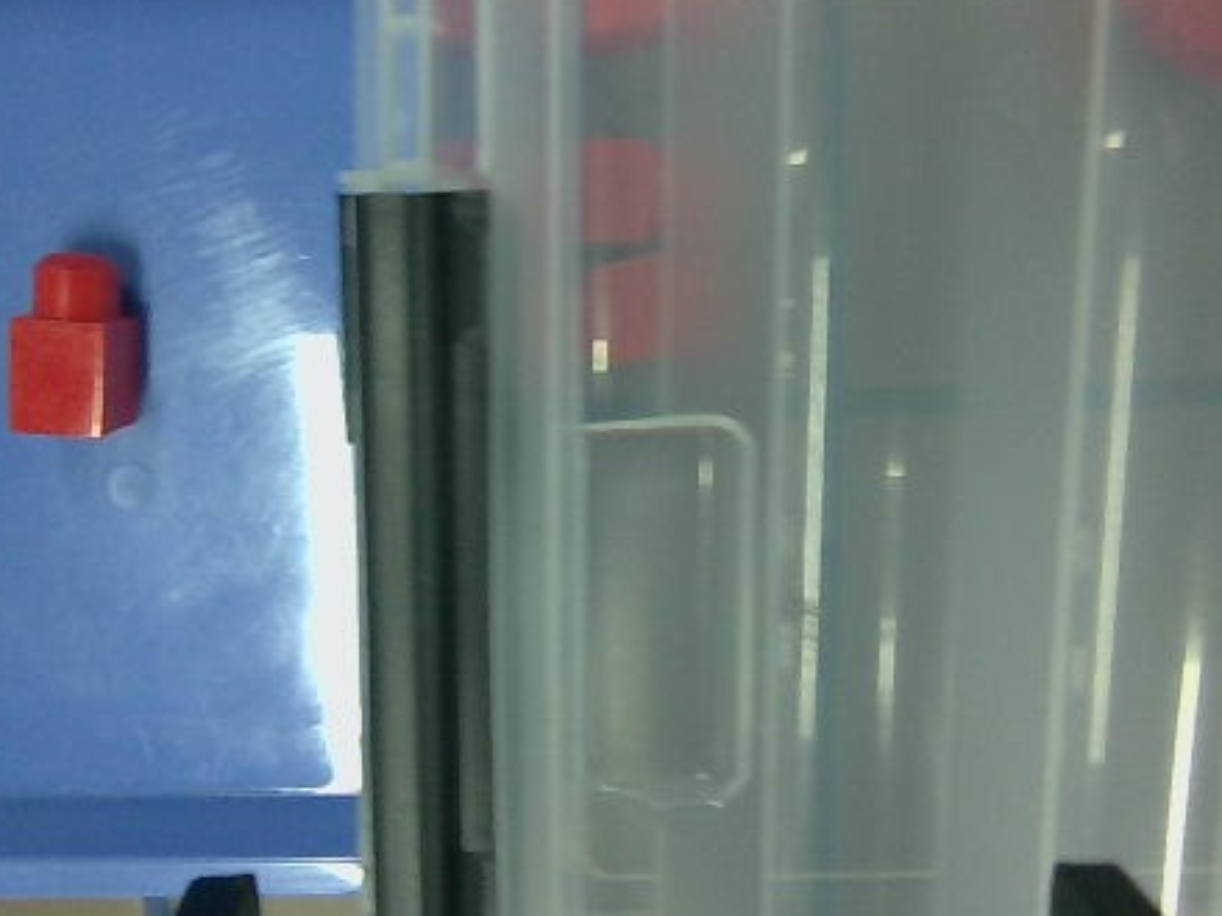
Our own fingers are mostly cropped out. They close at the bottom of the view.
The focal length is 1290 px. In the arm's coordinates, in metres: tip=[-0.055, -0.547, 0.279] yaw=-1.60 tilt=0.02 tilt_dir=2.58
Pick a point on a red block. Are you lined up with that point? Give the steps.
Red block: pixel (73, 346)
Going straight down, the gripper lands at: (597, 498)
Offset right in the picture ≈ -0.163 m
Offset up in the picture ≈ 0.056 m
Picture right, in the arm's axes = (cos(yaw), sin(yaw)) = (cos(-1.60), sin(-1.60)) = (-0.029, -1.000)
Picture up, in the arm's axes = (-sin(yaw), cos(yaw)) = (1.000, -0.029)
Move = offset right · picture right + offset up · picture up = -0.163 · (-0.029, -1.000) + 0.056 · (1.000, -0.029) = (0.061, 0.161) m
Target = tip + move = (-0.055, -0.547) + (0.061, 0.161) = (0.006, -0.386) m
Distance to move = √(0.061² + 0.161²) = 0.172 m
Lined up (within 0.02 m)? 0.172 ≥ 0.02, so no
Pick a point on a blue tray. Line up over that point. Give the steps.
Blue tray: pixel (29, 666)
Going straight down, the gripper lands at: (597, 498)
Offset right in the picture ≈ -0.199 m
Offset up in the picture ≈ -0.057 m
Picture right, in the arm's axes = (cos(yaw), sin(yaw)) = (cos(-1.60), sin(-1.60)) = (-0.029, -1.000)
Picture up, in the arm's axes = (-sin(yaw), cos(yaw)) = (1.000, -0.029)
Move = offset right · picture right + offset up · picture up = -0.199 · (-0.029, -1.000) + (-0.057) · (1.000, -0.029) = (-0.051, 0.201) m
Target = tip + move = (-0.055, -0.547) + (-0.051, 0.201) = (-0.106, -0.346) m
Distance to move = √((-0.051)² + 0.201²) = 0.207 m
Lined up to begin with (within 0.02 m)? 0.207 ≥ 0.02, so no
